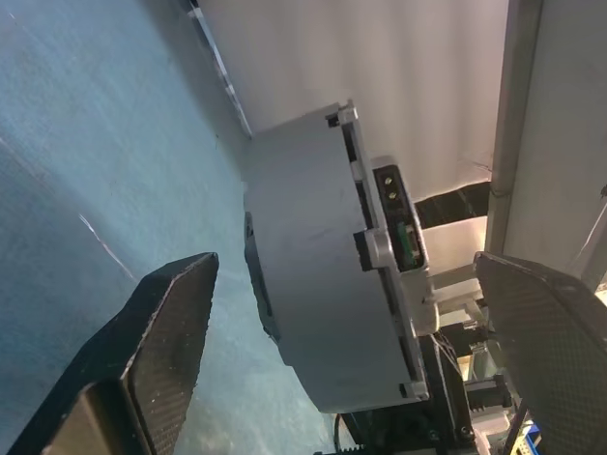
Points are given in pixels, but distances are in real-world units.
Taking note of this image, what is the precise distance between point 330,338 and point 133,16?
0.355 m

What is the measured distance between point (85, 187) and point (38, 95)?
0.151 ft

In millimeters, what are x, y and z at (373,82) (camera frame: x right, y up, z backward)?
(121, 250, -655)

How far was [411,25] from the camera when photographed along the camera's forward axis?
59.4 cm

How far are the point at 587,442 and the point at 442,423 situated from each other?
106mm

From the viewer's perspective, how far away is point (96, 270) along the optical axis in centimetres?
17.0

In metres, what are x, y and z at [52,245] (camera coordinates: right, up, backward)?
(-0.099, -0.007, -0.150)

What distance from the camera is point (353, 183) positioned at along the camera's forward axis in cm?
8.7

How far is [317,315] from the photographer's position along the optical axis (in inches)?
3.52

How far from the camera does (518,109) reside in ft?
1.805

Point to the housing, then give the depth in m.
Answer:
[313,276], 0.086 m

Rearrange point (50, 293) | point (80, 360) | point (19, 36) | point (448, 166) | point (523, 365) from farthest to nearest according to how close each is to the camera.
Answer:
1. point (448, 166)
2. point (19, 36)
3. point (50, 293)
4. point (523, 365)
5. point (80, 360)

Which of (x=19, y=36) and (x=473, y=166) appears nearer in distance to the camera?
(x=19, y=36)

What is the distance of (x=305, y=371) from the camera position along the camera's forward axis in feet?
0.321

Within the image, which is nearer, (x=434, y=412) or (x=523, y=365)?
(x=523, y=365)

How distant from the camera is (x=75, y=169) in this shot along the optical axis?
0.593ft

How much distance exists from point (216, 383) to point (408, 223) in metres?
0.187

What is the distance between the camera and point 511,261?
9.0 centimetres
